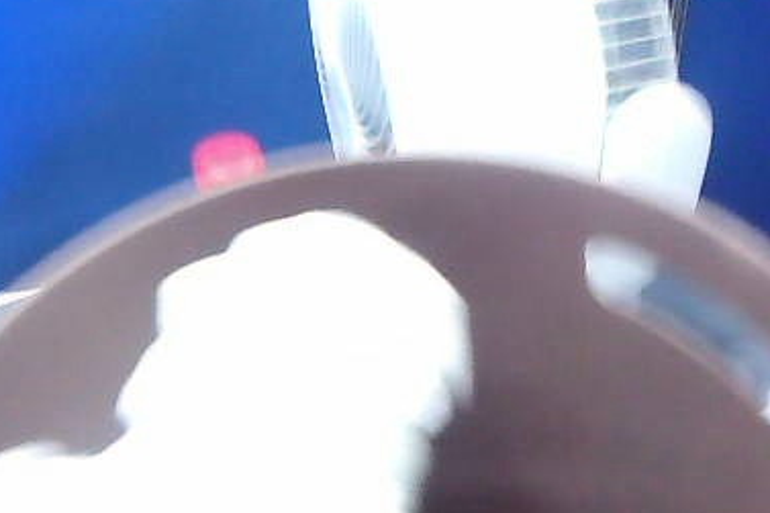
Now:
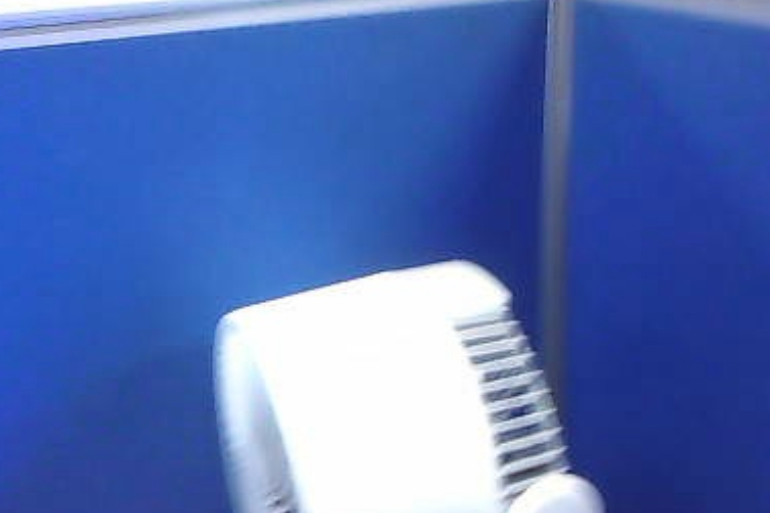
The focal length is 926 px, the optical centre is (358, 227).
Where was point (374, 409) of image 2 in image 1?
[473, 5]
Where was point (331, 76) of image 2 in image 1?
out of view
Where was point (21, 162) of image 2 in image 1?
out of view
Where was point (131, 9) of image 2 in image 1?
out of view
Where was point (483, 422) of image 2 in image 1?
[592, 23]
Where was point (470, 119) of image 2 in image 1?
out of view
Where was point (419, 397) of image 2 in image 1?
out of view
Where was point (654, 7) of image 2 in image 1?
out of view
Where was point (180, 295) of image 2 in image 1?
out of view
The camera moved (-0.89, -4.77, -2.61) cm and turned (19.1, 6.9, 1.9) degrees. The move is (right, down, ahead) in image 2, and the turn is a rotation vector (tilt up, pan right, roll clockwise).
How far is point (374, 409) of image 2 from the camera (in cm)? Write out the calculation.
In image 1: (473, 5)
Lens distortion: small
Corrected for the turn = (473, 5) rotated by (-19.1, -6.9, -1.9) degrees = (356, 317)
Parallax in y = 317 - 409 = -92 px
Pixels from centre = 317 - 227 = 90 px
Depth = (focal length * move down - pixels from centre * move ahead) / parallax = (926 * (-4.77) - 90 * (-2.61)) / (-92) = (-4417.02 - (-234.9)) / (-92) = -4182.12 / (-92) = 45.5 cm
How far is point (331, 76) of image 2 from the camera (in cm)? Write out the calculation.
In image 1: out of view, so can't triangulate
Depth by eye ≈ 60.3 cm
